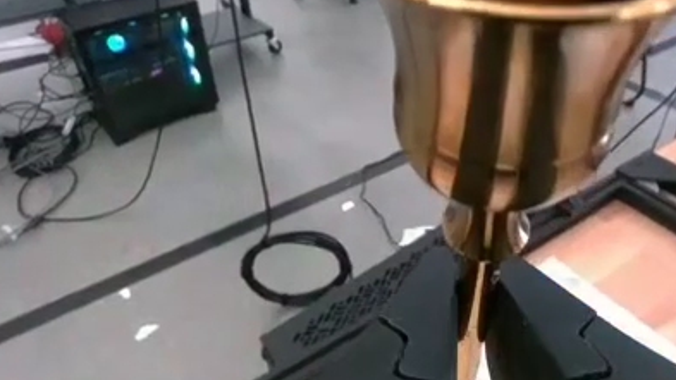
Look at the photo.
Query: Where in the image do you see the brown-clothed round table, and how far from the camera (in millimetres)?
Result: Brown-clothed round table not visible.
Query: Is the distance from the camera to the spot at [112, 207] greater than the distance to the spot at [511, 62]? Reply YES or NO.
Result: YES.
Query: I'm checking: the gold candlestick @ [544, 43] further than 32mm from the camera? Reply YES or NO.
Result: YES.
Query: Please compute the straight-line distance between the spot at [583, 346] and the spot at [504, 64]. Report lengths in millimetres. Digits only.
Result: 35
